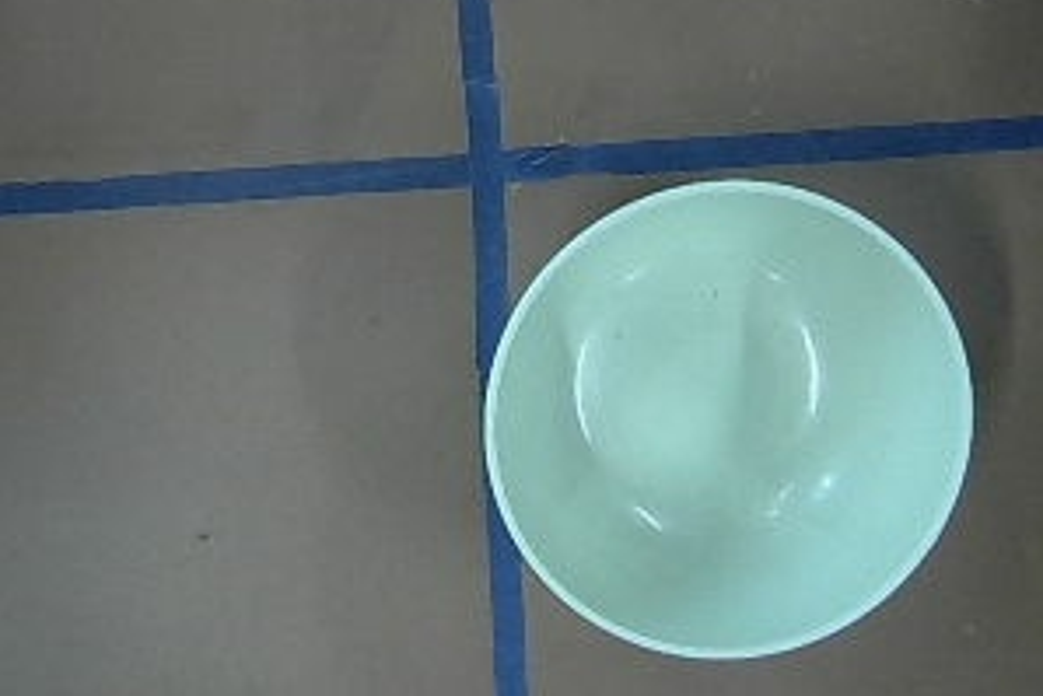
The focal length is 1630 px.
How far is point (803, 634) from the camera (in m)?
0.453
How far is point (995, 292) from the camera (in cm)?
49.5
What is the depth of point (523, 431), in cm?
46.7
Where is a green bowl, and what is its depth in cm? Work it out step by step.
Location: (726, 417)
Edges: (488, 419), (971, 419)
Size in the image = 971 - 488 = 483 px
Actual size ≈ 13.2 cm
Depth = focal length * actual size / size in the image = 1630 * 13.2 / 483 = 44.5 cm
